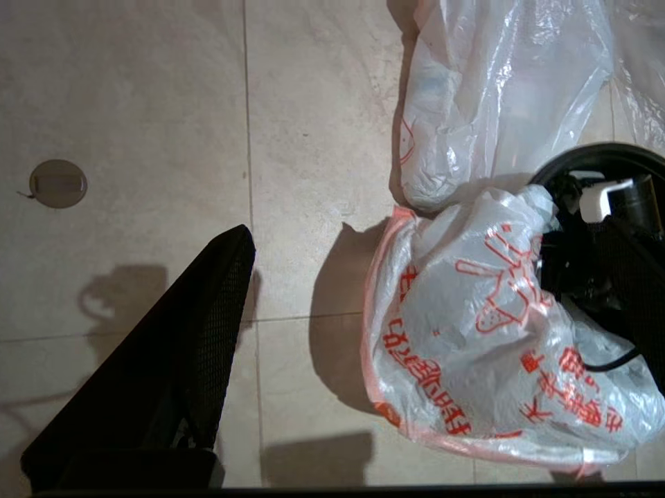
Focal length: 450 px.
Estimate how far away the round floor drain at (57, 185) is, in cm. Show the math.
Actual span ≈ 6.0 cm
Edges: (55, 208), (61, 159)
Span in the image = √((61 − 55)² + (208 − 159)²) = 49 px
Depth = focal length × actual span ÷ span in the image = 450 × 6.0 ÷ 49 = 55.1 cm
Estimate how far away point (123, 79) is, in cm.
55.9
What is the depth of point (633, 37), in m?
0.77
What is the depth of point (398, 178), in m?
0.66
